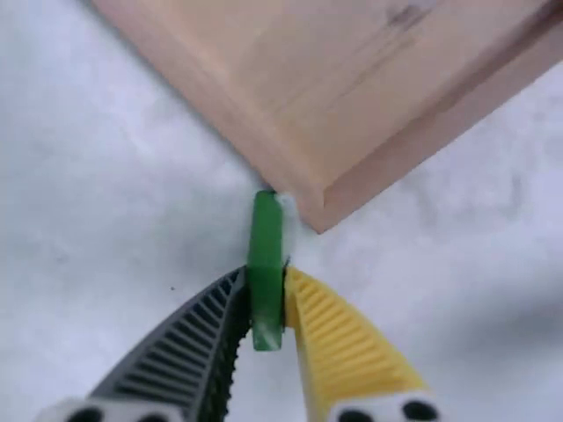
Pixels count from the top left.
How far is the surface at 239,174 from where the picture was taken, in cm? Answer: approximately 13.0 cm
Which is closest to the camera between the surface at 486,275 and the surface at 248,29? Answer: the surface at 248,29
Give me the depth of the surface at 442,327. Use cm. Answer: approximately 15.8 cm
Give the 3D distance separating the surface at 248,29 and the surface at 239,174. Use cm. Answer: approximately 4.3 cm
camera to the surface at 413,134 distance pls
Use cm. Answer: approximately 11.8 cm
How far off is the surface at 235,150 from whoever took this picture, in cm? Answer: approximately 12.6 cm
